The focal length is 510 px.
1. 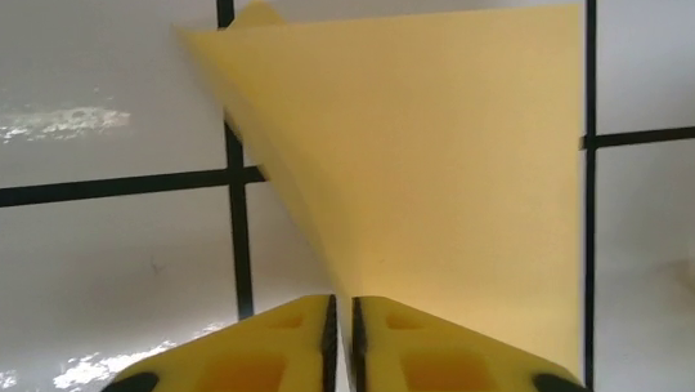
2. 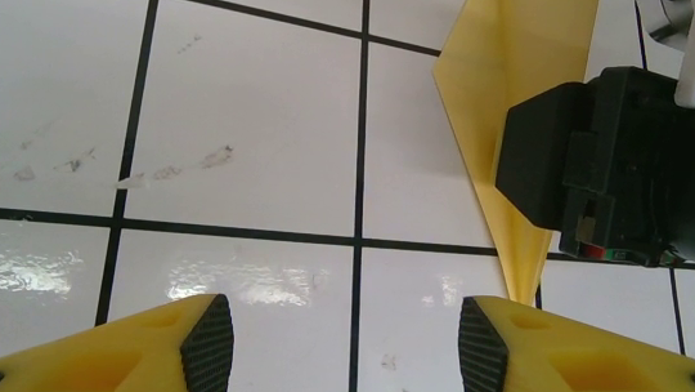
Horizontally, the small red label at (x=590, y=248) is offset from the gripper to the right.
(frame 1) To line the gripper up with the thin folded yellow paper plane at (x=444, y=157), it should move twenty-five millimetres to the right and nine millimetres up.
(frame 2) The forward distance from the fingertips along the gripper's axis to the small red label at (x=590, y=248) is seventy millimetres.
